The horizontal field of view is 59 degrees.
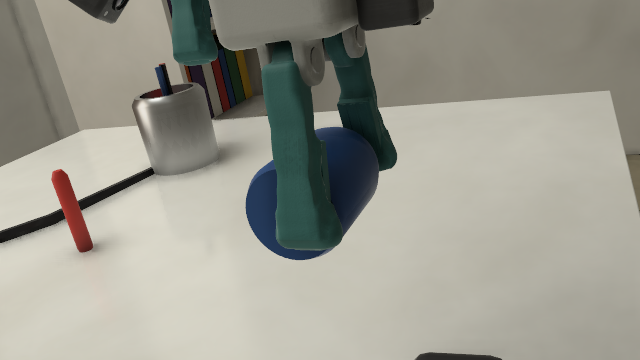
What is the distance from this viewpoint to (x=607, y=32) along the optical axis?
7.685 ft

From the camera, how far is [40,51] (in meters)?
3.549

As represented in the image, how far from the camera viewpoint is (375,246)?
0.544 metres

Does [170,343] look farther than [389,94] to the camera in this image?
No

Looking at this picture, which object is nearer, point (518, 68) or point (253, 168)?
point (253, 168)

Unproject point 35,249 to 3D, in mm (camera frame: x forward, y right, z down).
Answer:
(691, -349, 85)

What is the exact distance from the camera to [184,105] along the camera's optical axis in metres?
0.839

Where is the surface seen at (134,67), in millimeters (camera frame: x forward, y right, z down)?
(2103, -693, -420)

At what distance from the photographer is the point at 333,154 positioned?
234mm

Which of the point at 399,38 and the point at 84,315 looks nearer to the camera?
the point at 84,315

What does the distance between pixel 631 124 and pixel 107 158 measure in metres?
2.254

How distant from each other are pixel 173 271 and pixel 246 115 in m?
2.055

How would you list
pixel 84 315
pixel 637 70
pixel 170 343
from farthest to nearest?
pixel 637 70
pixel 84 315
pixel 170 343

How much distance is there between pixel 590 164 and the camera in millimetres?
630

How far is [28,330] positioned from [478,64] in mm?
2394

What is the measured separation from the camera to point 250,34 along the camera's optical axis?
193 mm

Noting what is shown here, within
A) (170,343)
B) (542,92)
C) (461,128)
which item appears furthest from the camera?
(542,92)

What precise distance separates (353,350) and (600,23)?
2374mm

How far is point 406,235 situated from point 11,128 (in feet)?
11.624

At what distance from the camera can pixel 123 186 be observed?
846mm

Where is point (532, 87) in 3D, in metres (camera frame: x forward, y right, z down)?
(2.539, 0.958, -0.417)

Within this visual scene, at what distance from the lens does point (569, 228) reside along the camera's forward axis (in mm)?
510

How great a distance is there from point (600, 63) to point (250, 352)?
241.6cm
